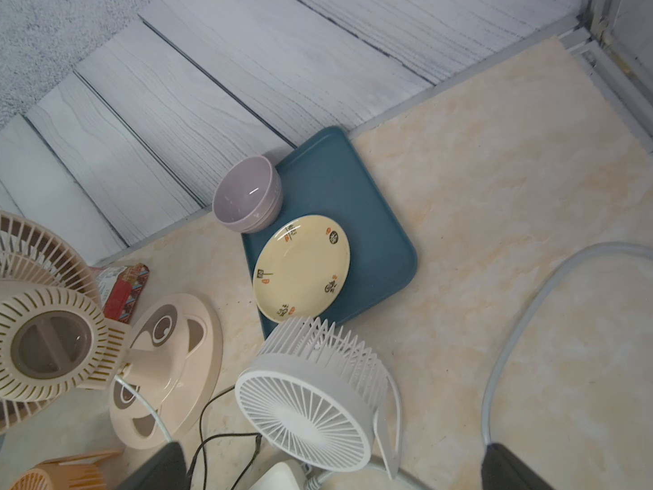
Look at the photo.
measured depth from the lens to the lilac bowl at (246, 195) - 486 mm.
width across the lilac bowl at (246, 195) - 115 mm.
